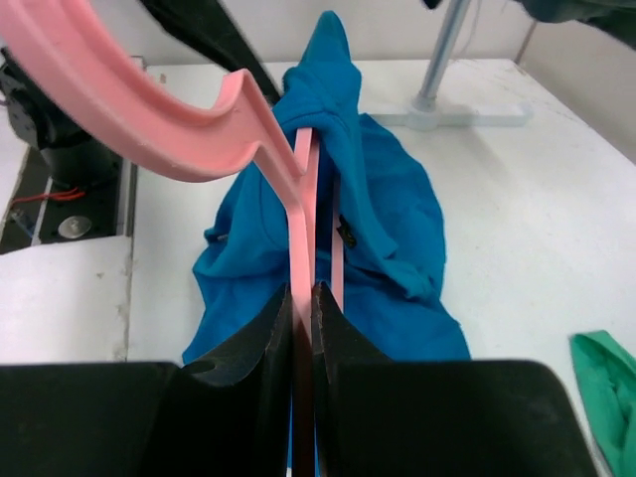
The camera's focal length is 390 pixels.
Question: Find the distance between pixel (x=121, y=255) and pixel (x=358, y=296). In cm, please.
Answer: The distance separating pixel (x=121, y=255) and pixel (x=358, y=296) is roughly 23.6 cm.

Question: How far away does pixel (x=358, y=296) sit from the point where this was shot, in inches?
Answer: The distance between the lens and pixel (x=358, y=296) is 13.4 in.

